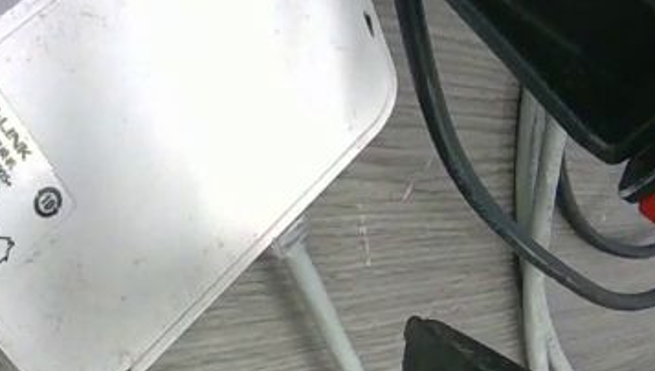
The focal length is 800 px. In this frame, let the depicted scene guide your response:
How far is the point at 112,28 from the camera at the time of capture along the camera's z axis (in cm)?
12.8

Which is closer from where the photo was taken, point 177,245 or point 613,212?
point 177,245

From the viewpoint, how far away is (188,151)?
0.467ft

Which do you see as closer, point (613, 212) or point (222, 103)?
point (222, 103)

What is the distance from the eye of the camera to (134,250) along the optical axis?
13.7 cm

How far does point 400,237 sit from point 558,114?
95 mm

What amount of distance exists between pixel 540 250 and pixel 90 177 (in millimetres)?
166

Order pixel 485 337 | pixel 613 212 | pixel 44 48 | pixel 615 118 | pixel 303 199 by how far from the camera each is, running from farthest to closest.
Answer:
pixel 613 212 → pixel 485 337 → pixel 303 199 → pixel 615 118 → pixel 44 48

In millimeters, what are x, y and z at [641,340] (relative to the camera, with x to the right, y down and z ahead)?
(136, 69, 372)

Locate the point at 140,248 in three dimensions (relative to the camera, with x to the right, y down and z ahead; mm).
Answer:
(-34, 11, 138)

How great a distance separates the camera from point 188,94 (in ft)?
0.461

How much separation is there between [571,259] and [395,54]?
133 mm

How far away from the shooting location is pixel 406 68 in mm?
219

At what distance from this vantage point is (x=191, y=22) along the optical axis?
139 millimetres

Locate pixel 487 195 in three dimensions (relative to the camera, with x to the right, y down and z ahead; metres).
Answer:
(0.042, 0.003, 0.227)

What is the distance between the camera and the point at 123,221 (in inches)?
5.31

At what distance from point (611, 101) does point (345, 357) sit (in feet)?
0.350

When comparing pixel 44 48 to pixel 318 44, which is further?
pixel 318 44

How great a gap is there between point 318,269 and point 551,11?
0.307 feet

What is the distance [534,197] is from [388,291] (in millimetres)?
70

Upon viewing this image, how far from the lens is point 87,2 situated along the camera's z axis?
0.409 ft

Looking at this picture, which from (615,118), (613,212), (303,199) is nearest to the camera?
(615,118)

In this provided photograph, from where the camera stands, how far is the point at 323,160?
0.547 feet
